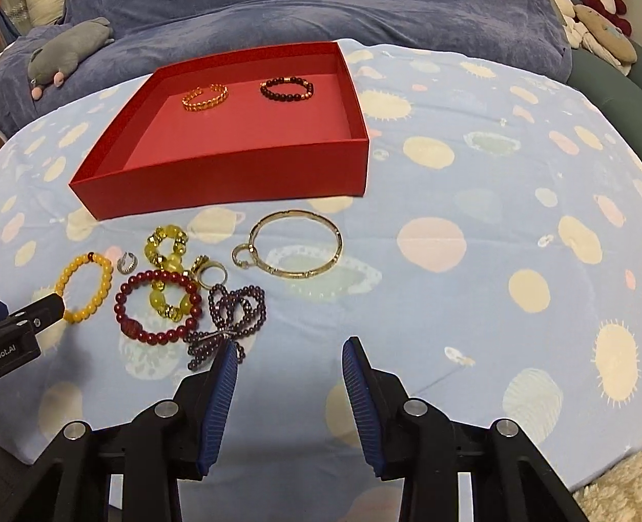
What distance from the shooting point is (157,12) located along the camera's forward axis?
0.924 metres

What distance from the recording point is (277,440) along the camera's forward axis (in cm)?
14.3

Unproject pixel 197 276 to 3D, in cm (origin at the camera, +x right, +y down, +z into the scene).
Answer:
(-8.1, 1.0, 19.8)

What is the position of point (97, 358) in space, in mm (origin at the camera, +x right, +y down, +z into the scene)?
(-147, 65, 166)

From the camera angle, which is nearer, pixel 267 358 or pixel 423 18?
pixel 267 358

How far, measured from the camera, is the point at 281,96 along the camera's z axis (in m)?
0.320

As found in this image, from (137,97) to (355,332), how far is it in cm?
34.6

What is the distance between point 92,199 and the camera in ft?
0.696

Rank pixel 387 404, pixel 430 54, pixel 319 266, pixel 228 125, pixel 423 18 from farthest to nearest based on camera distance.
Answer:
pixel 423 18 > pixel 430 54 > pixel 228 125 > pixel 319 266 > pixel 387 404

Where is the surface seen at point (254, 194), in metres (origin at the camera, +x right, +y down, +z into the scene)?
(-0.048, -0.049, 0.226)

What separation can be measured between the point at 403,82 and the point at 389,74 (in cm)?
2.9

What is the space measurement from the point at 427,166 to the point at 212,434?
0.248m

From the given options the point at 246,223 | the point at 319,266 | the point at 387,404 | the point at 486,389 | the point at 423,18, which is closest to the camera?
the point at 387,404

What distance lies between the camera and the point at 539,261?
0.641 feet

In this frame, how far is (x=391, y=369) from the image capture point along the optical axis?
16.2 cm

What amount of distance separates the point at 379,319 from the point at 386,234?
0.061 metres

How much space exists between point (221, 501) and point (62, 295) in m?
0.200

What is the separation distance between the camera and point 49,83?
2.353 ft

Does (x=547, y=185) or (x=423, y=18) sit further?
(x=423, y=18)

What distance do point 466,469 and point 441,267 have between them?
144 mm

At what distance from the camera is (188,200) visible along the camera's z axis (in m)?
0.226

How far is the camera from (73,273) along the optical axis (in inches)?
8.08

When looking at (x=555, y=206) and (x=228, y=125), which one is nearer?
(x=555, y=206)
